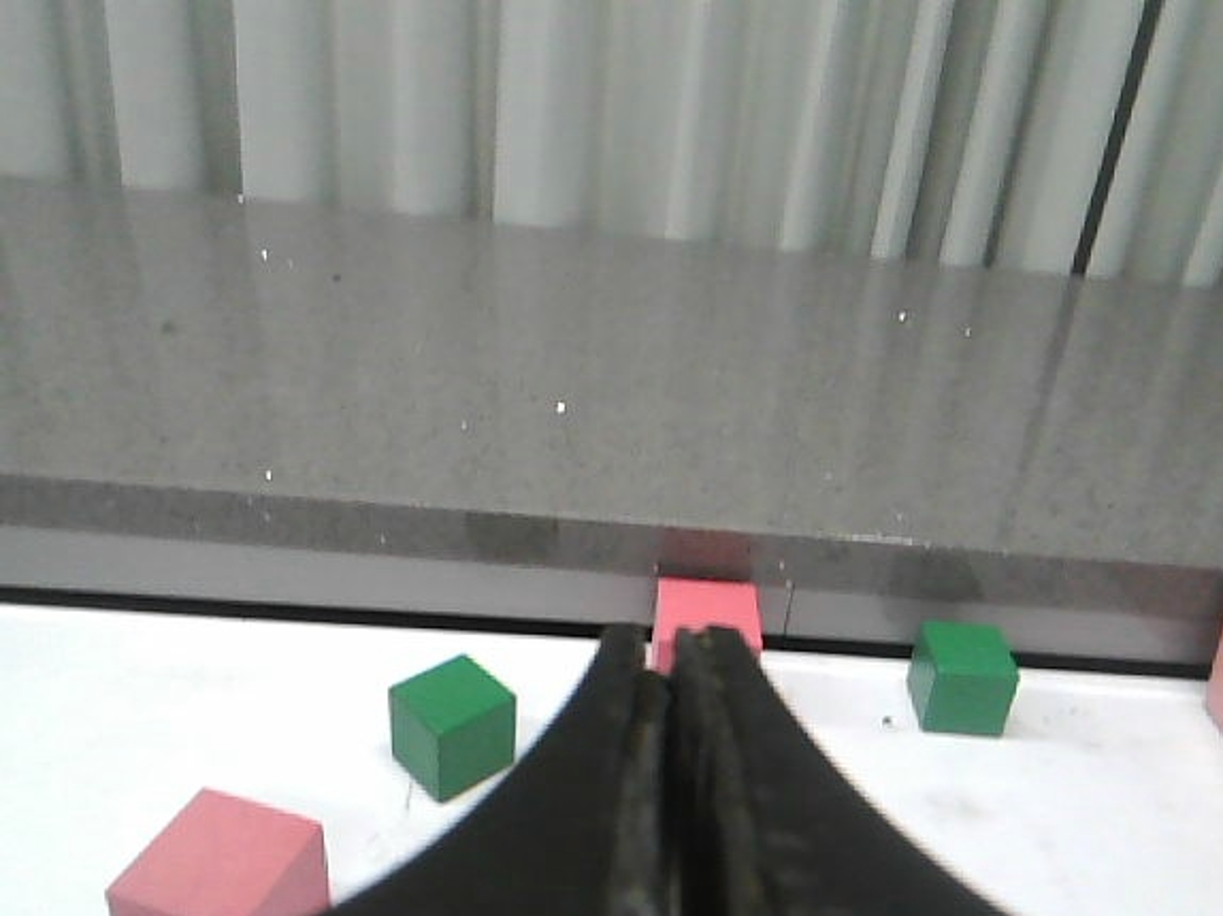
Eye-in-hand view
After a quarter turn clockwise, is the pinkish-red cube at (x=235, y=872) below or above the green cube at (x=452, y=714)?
above
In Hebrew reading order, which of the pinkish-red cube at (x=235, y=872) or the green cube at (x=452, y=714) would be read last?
the pinkish-red cube
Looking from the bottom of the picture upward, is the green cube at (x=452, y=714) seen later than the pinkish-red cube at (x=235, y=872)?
yes
